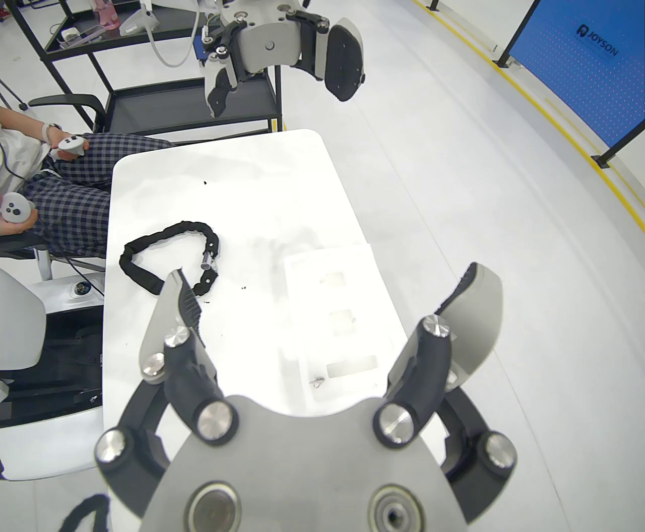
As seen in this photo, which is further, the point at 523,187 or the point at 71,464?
the point at 523,187

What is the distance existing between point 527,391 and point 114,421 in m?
1.514

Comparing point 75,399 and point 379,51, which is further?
point 379,51

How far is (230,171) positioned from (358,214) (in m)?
0.847

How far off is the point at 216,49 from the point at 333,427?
0.272m

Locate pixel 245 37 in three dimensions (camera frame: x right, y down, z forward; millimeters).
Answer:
(-59, -192, 200)

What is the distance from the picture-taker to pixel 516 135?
1734 millimetres

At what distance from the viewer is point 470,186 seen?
148.6 cm

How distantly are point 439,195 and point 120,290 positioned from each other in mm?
1570

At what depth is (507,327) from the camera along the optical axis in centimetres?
113.7

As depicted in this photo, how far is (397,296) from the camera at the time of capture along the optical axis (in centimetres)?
116.8

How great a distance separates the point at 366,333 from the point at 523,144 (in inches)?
85.58

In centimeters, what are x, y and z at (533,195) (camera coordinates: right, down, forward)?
(145.9, -40.5, 148.8)

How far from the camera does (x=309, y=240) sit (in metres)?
0.576

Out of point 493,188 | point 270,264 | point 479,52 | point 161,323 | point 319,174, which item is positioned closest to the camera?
point 161,323

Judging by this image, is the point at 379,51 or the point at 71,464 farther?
the point at 379,51

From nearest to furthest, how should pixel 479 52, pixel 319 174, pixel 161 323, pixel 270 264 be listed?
pixel 161 323, pixel 270 264, pixel 319 174, pixel 479 52

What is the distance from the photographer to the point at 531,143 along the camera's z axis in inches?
67.20

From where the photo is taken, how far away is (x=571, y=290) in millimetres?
1232

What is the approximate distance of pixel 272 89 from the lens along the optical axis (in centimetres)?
110.0

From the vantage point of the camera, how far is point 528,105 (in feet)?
6.370

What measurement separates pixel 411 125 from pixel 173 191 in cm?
169.8

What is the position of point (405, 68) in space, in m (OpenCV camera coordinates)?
(0.808, -1.648, 2.001)
